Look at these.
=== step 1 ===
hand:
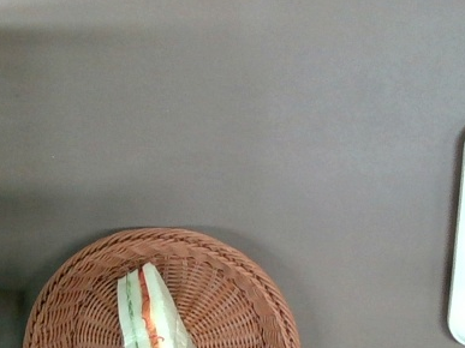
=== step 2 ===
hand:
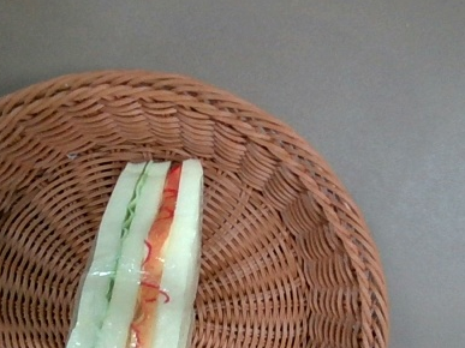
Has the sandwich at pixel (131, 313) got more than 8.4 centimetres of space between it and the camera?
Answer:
yes
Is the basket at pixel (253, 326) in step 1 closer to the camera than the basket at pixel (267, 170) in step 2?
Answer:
no
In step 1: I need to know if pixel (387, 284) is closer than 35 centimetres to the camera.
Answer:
no
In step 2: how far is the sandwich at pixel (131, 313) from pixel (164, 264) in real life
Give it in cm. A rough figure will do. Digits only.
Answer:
3
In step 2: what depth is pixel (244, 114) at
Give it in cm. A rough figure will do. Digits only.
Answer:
25
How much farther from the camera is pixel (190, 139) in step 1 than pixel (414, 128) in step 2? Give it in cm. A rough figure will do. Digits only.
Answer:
21
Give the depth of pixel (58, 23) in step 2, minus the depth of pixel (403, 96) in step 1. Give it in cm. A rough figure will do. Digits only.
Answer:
-21
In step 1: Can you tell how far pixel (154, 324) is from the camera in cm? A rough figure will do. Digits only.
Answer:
44
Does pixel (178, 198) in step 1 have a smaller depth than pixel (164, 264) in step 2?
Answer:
no
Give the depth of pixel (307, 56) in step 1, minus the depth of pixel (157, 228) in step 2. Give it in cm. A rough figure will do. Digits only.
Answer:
27
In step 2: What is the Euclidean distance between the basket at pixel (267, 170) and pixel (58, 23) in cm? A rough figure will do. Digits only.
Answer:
16
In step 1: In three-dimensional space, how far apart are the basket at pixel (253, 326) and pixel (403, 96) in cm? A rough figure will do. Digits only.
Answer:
30
